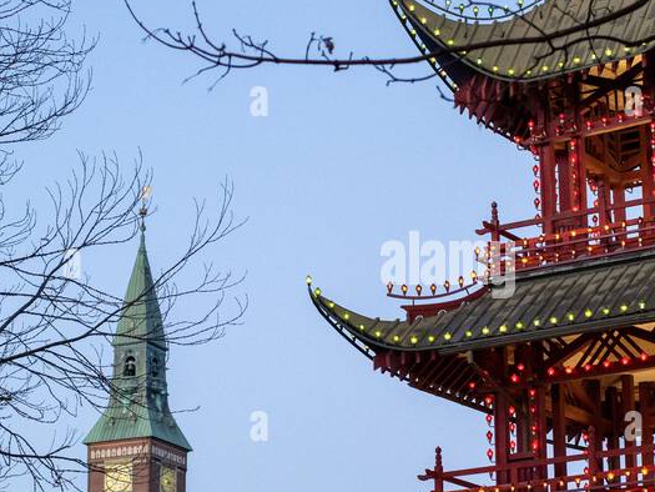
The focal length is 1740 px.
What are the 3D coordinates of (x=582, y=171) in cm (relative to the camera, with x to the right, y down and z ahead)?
(377, -110, 2564)

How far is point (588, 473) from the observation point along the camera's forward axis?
22998 mm

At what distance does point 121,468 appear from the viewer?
9823 millimetres

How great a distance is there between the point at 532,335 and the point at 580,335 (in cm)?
67

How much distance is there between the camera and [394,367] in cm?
2522

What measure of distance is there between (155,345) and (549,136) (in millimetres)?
16746

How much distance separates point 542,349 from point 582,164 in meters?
3.17

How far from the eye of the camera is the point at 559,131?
1017 inches

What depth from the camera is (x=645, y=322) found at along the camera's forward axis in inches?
888

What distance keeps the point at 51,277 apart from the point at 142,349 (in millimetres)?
63134

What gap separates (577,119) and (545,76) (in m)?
1.34

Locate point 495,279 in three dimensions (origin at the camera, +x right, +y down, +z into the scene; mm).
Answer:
(2442, 477, 25114)

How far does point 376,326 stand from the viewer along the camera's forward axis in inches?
990

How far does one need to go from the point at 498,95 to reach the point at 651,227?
3.28 metres

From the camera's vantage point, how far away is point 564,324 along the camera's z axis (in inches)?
903

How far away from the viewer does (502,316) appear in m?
24.0

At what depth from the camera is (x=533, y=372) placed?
79.9ft

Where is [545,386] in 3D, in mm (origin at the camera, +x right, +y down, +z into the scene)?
(3080, 1979, 24344)
